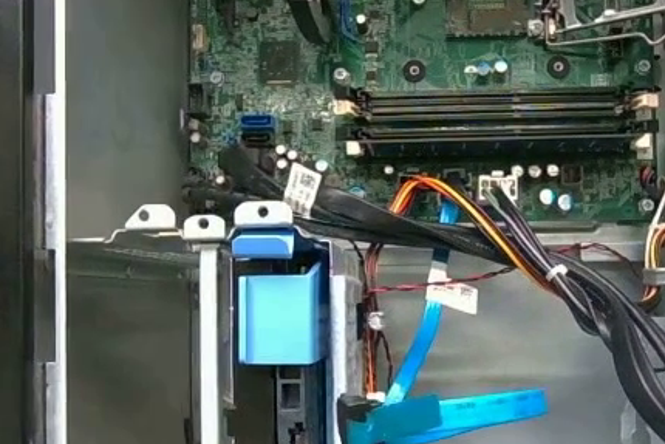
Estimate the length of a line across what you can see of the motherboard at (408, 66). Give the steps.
Real size ≈ 24.1 cm
Edge pixels: (192, 66), (654, 66)
Size in pixels = 654 − 192 = 462 px
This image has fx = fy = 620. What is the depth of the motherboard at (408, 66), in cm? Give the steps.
Distance = focal length × real size / size in pixels = 620 × 24.1 / 462 = 32.3 cm
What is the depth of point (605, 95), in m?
0.309
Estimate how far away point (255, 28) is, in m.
0.323
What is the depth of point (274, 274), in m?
0.181
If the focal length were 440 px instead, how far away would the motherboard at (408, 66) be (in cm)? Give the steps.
Distance = focal length × real size / size in pixels = 440 × 24.1 / 462 = 23.0 cm
